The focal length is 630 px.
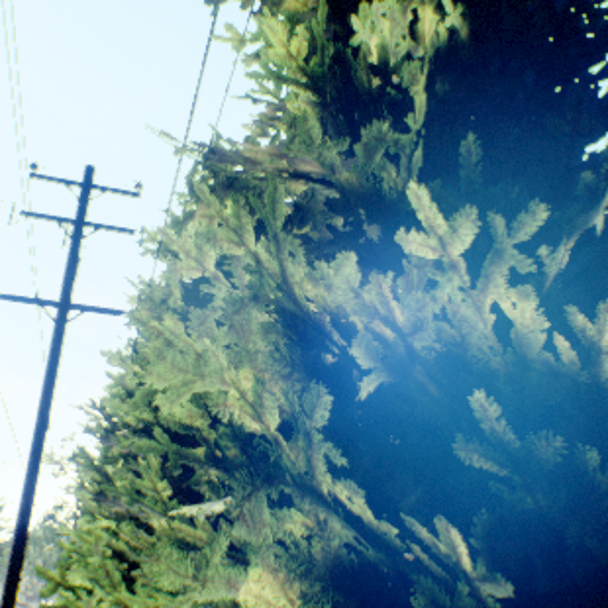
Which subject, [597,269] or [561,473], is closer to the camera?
[561,473]

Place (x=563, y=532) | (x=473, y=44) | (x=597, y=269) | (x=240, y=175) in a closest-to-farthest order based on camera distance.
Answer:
(x=563, y=532) → (x=597, y=269) → (x=473, y=44) → (x=240, y=175)

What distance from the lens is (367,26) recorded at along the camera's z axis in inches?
116

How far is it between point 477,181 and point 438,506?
1.08 m

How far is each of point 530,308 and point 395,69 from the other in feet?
4.66

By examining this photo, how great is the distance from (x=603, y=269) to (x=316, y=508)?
1.45 meters

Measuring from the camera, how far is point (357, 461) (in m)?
2.55

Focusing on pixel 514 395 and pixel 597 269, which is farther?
pixel 597 269

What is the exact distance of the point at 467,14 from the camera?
2740 millimetres

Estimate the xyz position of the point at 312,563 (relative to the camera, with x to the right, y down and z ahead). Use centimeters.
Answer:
(2, 76, 183)

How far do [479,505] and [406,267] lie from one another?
826 mm

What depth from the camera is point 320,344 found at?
2172 millimetres

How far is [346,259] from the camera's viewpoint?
80.9 inches

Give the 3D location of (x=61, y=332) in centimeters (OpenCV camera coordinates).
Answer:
(-413, 49, 1055)

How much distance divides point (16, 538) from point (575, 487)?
9.47 metres

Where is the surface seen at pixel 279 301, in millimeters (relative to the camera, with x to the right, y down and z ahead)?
(-86, -10, 2145)

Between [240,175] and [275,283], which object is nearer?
[275,283]

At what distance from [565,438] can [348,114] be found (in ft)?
5.86

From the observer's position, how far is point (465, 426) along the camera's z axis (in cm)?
199

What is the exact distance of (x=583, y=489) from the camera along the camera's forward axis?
4.82ft

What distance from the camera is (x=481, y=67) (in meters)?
2.85

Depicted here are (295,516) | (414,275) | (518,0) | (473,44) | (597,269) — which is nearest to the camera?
(295,516)

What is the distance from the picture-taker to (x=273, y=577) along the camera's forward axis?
1797mm
